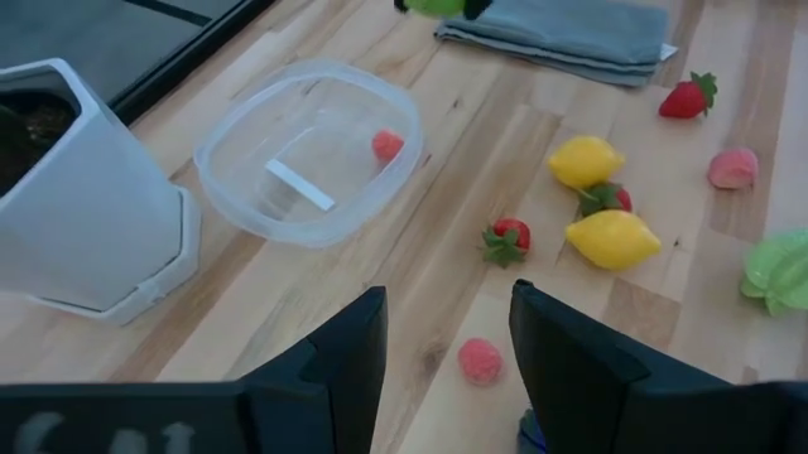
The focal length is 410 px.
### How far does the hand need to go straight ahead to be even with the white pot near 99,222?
5.5 inches.

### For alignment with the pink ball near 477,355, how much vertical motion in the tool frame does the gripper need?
Down by 4.4 inches.

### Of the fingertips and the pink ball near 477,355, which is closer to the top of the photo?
The fingertips.

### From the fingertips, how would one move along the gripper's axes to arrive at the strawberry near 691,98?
Right by 9.6 inches / up by 1.7 inches / forward by 11.3 inches.

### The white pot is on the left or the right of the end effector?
Left.

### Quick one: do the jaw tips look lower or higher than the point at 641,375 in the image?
Higher.

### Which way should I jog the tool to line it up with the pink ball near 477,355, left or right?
Right.

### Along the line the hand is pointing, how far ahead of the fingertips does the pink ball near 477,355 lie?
5.0 inches.

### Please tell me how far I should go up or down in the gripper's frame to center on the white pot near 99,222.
Down by 1.0 inches.

